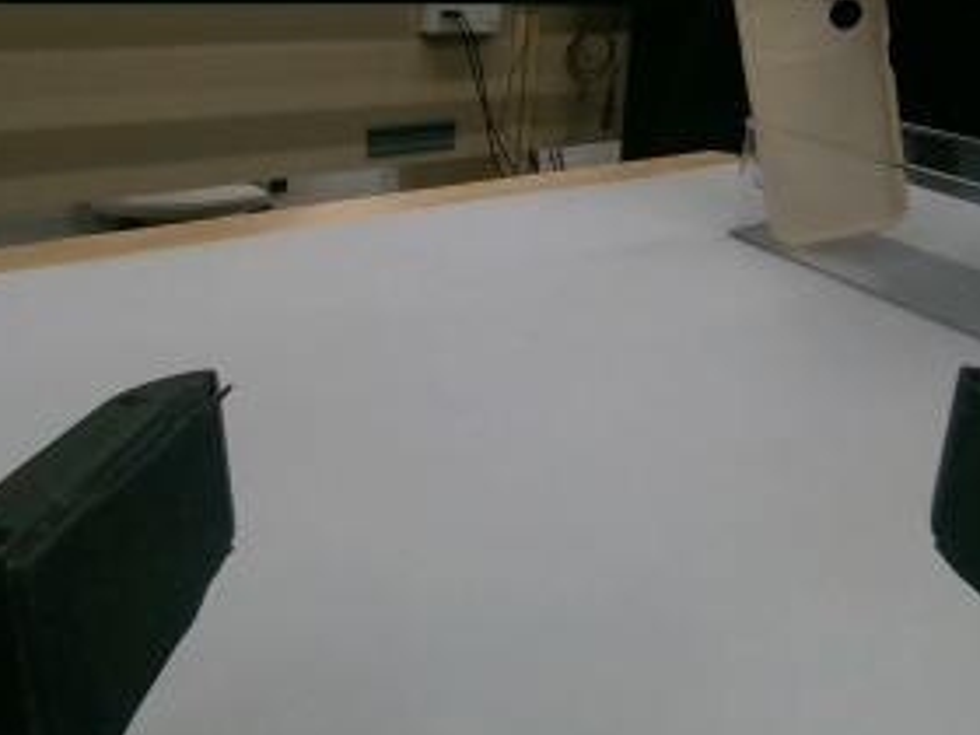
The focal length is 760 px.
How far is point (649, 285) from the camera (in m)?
0.41
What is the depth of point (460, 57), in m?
1.60
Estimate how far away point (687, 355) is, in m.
0.34
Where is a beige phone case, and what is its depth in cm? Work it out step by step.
Location: (813, 33)
Edge pixels: (752, 101), (894, 81)
Size in the image = sqrt((894 - 752)**2 + (101 - 81)**2) = 143 px
Actual size ~ 8.4 cm
Distance from the camera = focal length * actual size / size in the image = 760 * 8.4 / 143 = 44.6 cm
